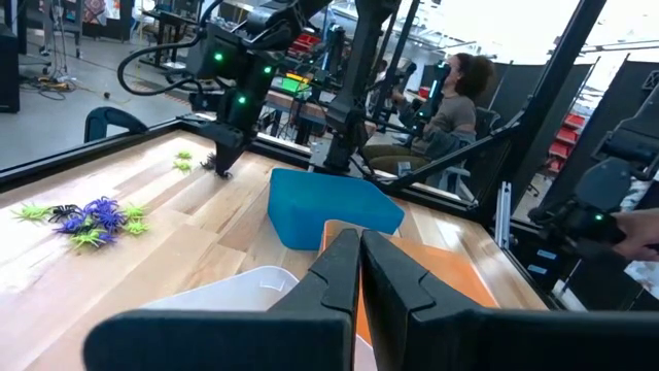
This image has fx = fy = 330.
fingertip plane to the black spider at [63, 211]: 24 centimetres.
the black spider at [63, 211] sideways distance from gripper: 31 centimetres left.
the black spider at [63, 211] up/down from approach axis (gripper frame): 10 centimetres down.
